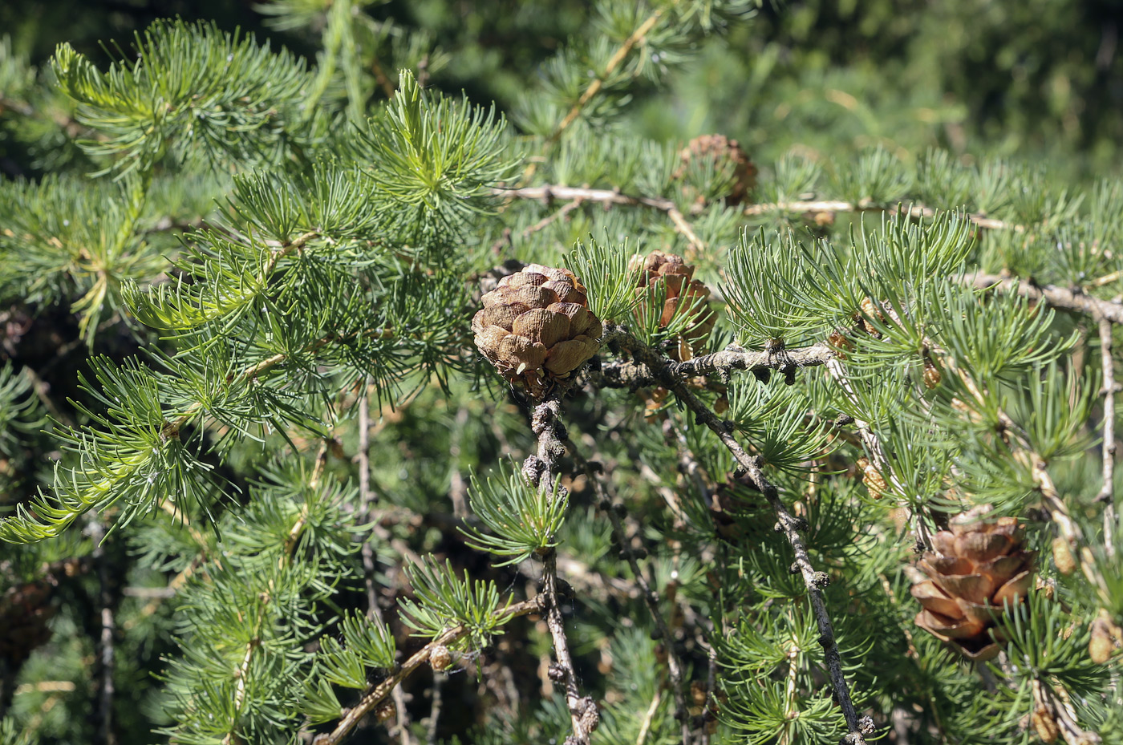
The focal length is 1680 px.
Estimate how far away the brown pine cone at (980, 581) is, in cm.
32.1
